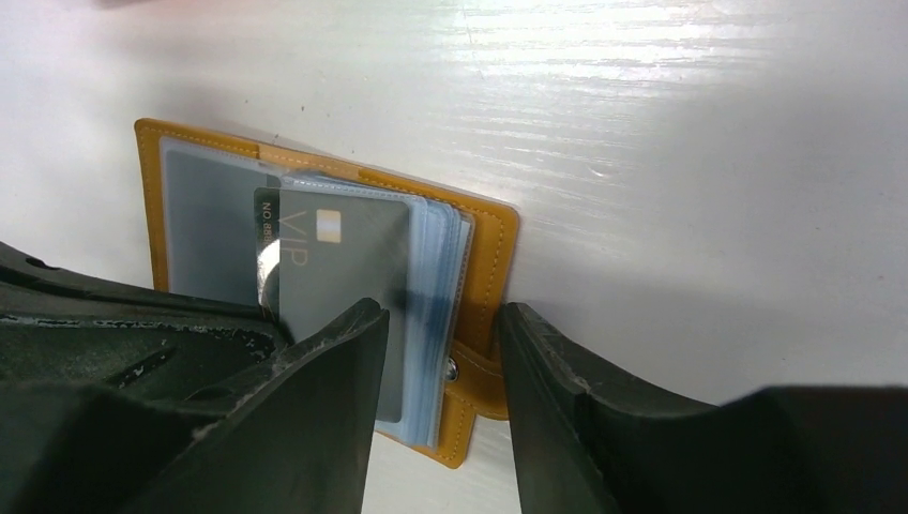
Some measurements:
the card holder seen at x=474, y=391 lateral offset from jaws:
right by 11 millimetres
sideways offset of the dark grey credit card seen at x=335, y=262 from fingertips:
left by 37 millimetres
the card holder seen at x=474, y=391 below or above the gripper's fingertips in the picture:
below
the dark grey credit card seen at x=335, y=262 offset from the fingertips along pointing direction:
17 millimetres
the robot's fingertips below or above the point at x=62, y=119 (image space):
below
